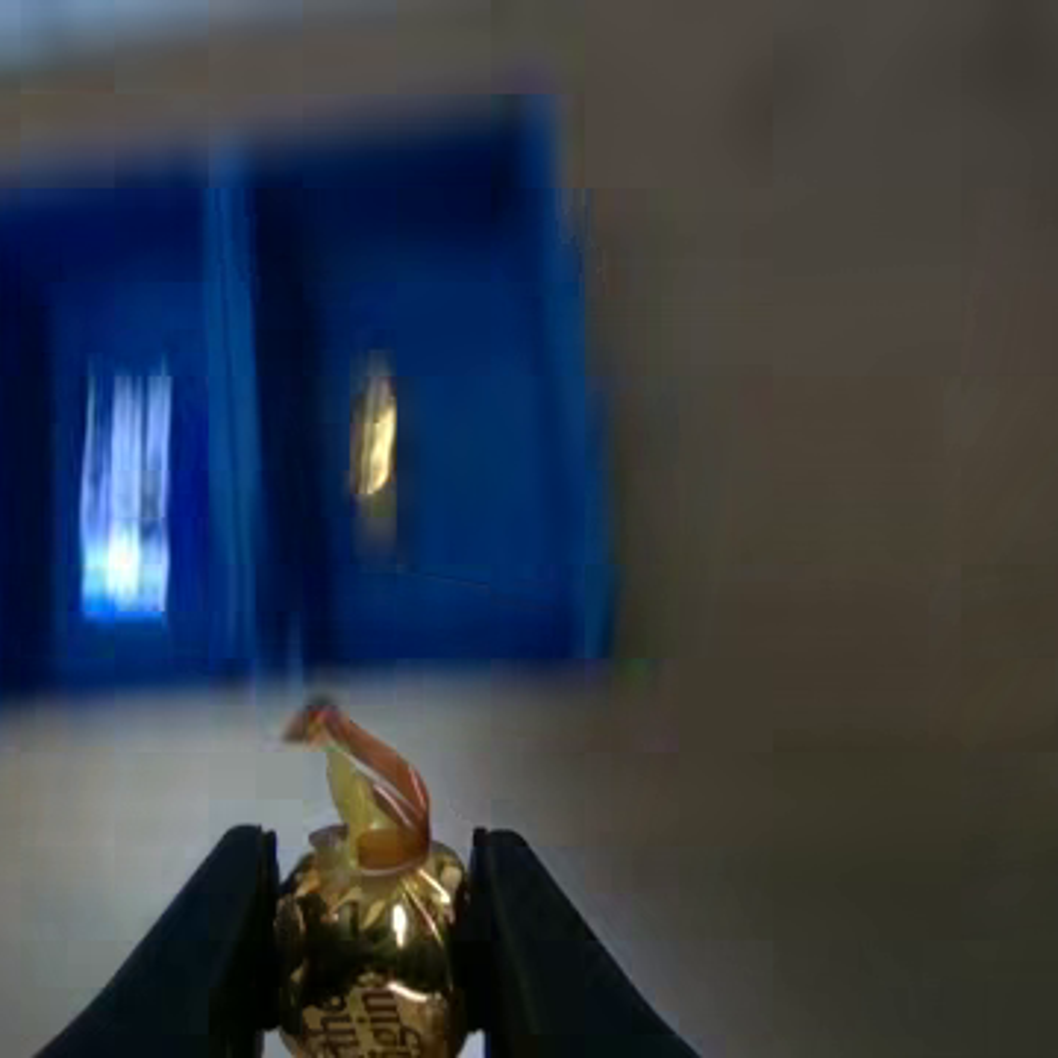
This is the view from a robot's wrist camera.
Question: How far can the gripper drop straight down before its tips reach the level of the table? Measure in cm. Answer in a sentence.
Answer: The tool tip's height over the table is 22.4 cm.

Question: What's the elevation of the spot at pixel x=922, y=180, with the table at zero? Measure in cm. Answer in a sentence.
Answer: Measured up from the table, the spot at pixel x=922, y=180 is at 0.0 cm.

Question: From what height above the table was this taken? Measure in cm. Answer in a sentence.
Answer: The camera is 32.7 cm above the table.

